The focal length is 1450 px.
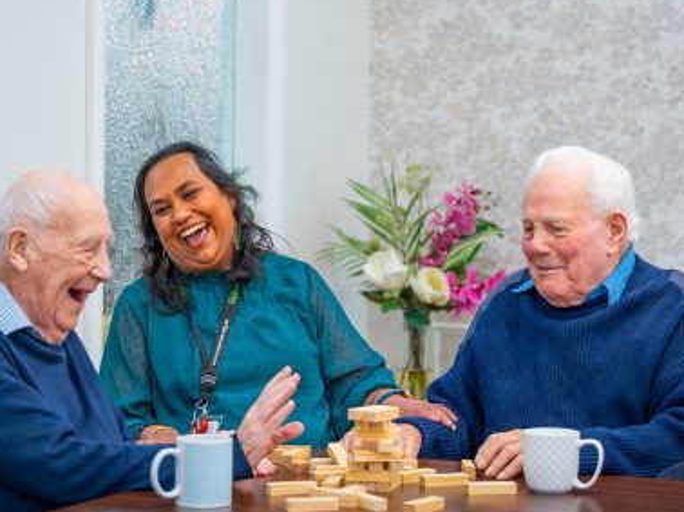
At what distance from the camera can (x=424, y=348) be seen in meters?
4.60

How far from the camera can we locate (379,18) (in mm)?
4814

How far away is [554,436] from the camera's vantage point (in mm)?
2049

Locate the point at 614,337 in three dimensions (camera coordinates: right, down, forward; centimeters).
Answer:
(47, 14, 250)

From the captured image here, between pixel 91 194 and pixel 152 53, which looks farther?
pixel 152 53

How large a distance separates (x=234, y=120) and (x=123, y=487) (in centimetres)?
239

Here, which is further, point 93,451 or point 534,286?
point 534,286

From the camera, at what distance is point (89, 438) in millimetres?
2297

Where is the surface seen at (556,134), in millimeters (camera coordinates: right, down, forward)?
(670, -379, 4558)

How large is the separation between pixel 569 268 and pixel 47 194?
918mm

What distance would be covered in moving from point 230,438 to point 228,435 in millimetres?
45

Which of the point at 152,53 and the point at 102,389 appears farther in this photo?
the point at 152,53

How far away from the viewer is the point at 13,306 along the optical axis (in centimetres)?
216

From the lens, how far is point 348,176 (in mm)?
4696

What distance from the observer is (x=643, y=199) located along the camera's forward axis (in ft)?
14.6

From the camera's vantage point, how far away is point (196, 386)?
2991mm

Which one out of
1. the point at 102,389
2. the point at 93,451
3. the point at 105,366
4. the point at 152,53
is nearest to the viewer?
the point at 93,451

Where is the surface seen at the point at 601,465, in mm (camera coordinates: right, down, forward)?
(388, 314, 2184)

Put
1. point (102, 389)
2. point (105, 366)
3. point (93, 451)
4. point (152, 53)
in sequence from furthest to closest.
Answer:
point (152, 53), point (105, 366), point (102, 389), point (93, 451)

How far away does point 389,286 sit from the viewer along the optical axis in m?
4.24

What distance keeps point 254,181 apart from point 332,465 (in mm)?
2175

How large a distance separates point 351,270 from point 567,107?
0.85 meters

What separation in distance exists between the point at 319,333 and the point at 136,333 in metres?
0.40
